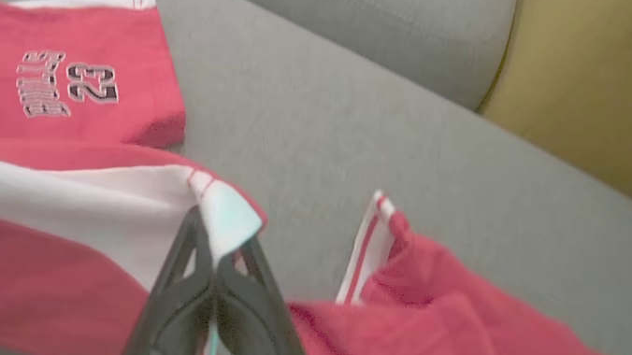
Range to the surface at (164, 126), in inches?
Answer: Depth: 10.5 inches.
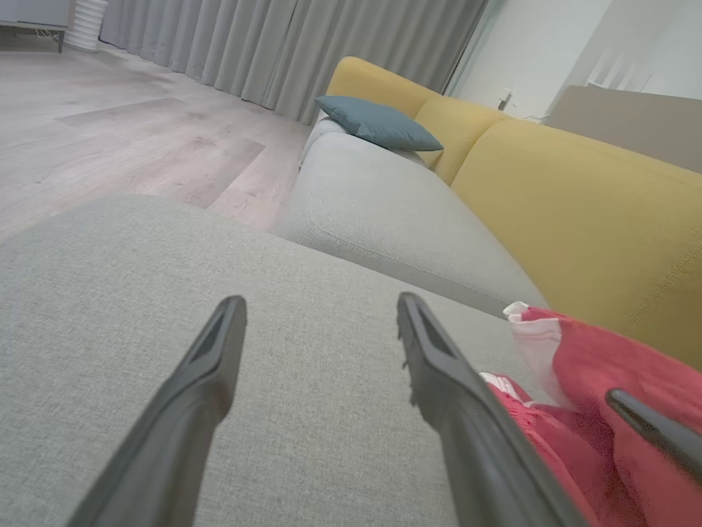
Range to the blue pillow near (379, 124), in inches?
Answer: Depth: 67.6 inches.
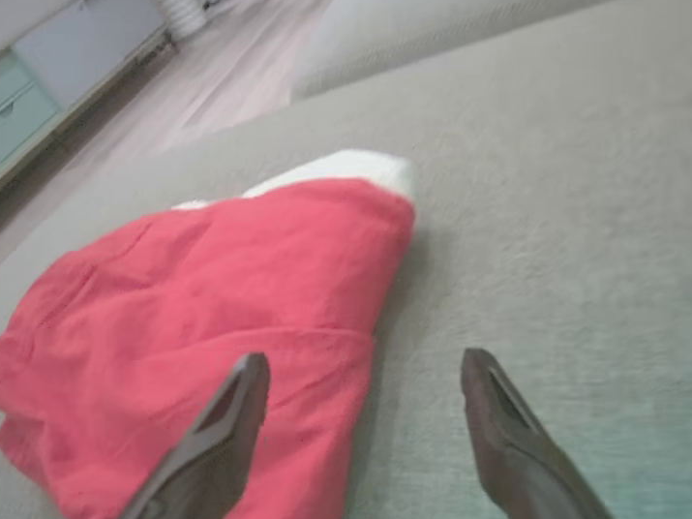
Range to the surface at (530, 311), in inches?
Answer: Depth: 6.0 inches.
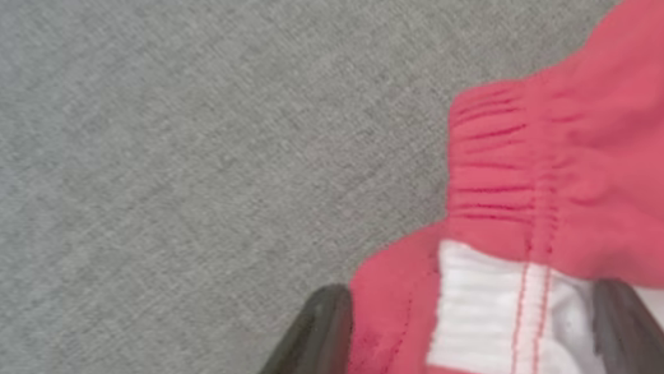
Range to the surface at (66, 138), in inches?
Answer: Depth: 6.7 inches.
